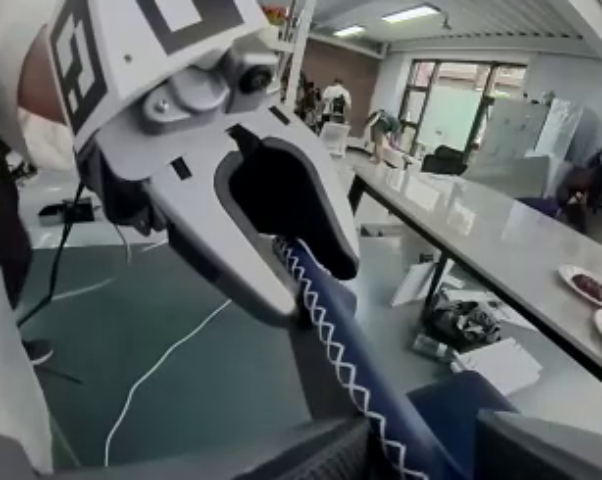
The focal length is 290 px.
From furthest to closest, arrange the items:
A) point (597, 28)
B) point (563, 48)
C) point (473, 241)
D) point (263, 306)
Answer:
1. point (563, 48)
2. point (597, 28)
3. point (473, 241)
4. point (263, 306)

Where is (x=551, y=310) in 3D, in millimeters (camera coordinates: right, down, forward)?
(331, 94, 292)

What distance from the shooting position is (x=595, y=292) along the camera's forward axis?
318 mm

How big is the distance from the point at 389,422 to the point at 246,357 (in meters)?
1.169

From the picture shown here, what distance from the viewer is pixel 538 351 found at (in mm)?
1135

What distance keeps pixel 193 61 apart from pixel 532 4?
4.175 meters

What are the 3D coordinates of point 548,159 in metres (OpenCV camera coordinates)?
(2.583, -0.985, 2.420)

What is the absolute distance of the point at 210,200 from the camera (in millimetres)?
145

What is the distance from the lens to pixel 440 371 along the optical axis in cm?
107.7

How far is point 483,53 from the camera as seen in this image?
391.0 cm

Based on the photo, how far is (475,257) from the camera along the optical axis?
42.4 cm

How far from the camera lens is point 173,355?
1139 mm

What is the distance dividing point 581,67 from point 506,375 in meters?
3.996

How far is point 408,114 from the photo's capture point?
575.4 centimetres

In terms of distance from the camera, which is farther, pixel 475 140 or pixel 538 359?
pixel 475 140

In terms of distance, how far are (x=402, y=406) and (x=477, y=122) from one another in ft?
17.520

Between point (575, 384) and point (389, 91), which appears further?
point (389, 91)

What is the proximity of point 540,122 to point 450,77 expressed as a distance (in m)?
2.660

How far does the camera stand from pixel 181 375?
106.4 cm

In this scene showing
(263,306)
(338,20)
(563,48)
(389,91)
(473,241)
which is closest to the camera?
(263,306)

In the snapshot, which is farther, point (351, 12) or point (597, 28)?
point (351, 12)

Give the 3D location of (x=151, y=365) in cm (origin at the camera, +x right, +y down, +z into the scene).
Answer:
(-58.0, 44.1, 108.9)

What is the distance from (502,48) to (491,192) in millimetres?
4334
